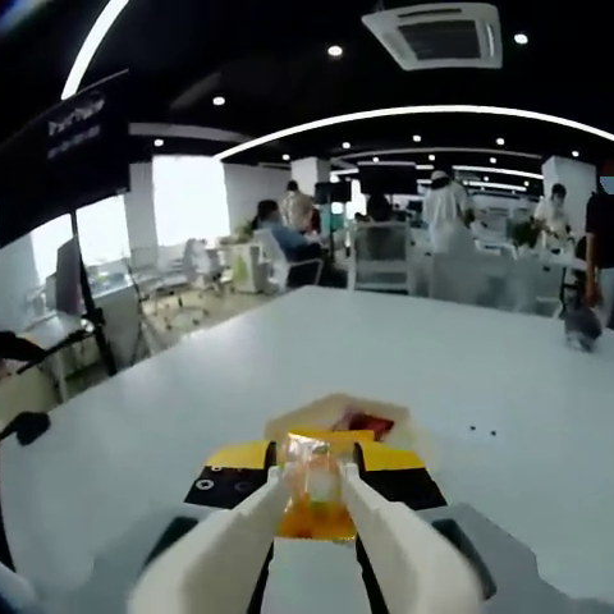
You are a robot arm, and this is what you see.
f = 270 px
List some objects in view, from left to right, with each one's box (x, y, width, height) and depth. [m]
- white office chair: [157, 238, 52, 92], 2.995 m
- white office chair: [191, 240, 32, 55], 3.813 m
- green potted plant: [219, 221, 34, 25], 4.037 m
- white office chair: [253, 229, 71, 64], 2.339 m
- beige tray: [265, 393, 171, 74], 0.368 m
- black display screen: [315, 182, 35, 23], 3.638 m
- red snack packet: [333, 407, 61, 34], 0.334 m
- white office chair: [348, 223, 66, 70], 1.892 m
- black display screen: [359, 164, 59, 32], 2.437 m
- green potted plant: [512, 220, 28, 32], 2.116 m

